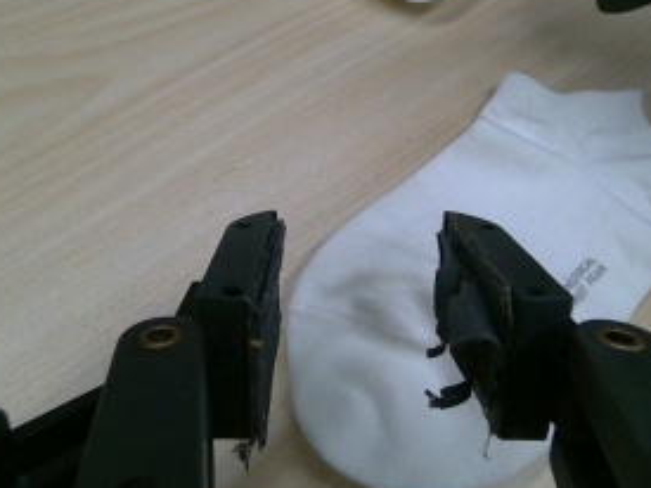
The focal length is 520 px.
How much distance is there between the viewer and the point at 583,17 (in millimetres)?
250

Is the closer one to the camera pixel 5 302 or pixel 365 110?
pixel 5 302

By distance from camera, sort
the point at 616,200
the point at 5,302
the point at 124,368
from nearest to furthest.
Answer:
the point at 124,368 < the point at 5,302 < the point at 616,200

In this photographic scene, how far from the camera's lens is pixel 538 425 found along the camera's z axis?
7.8cm

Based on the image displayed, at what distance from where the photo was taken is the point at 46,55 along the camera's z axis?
17.9cm

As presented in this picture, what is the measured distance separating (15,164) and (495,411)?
15.1cm

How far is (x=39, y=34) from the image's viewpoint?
184 millimetres

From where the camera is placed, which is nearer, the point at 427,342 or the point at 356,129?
the point at 427,342

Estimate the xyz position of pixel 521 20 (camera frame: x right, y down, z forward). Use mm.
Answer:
(93, -106, 240)

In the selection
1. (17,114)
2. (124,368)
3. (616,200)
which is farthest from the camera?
(616,200)

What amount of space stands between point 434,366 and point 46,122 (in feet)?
0.468

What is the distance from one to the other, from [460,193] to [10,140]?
14.6 cm

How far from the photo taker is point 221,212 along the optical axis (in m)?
0.159

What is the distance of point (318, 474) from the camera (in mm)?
125

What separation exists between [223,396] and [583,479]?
0.050 m

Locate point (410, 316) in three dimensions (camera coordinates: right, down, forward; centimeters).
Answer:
(2.4, 2.0, 14.6)

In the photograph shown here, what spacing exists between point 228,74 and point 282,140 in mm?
37

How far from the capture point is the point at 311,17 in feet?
0.705

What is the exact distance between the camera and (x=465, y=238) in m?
0.094

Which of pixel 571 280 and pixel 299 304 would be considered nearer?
pixel 299 304

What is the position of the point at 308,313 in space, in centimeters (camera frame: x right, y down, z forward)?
(-0.5, 1.9, 14.2)

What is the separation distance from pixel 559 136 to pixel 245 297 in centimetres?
16.4

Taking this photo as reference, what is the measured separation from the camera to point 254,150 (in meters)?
0.173
